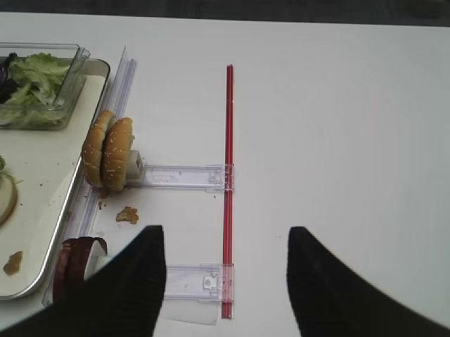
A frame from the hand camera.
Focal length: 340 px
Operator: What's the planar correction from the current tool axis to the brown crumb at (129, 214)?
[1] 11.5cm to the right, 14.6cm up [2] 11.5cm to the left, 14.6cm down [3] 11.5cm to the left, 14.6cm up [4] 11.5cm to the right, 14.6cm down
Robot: 2
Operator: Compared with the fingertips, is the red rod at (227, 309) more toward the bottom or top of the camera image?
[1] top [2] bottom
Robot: 2
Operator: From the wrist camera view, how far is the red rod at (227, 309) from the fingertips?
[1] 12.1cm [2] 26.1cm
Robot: 2
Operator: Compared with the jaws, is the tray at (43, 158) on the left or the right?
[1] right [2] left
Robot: 2
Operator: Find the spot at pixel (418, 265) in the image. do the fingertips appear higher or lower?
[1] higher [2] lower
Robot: 1
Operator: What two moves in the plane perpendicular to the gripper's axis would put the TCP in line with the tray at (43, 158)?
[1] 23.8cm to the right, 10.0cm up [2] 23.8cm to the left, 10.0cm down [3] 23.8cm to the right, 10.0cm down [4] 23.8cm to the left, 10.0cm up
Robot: 2
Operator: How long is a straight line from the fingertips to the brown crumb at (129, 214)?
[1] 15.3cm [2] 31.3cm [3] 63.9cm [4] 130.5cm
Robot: 2
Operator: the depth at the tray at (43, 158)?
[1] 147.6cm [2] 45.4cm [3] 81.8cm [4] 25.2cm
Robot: 2
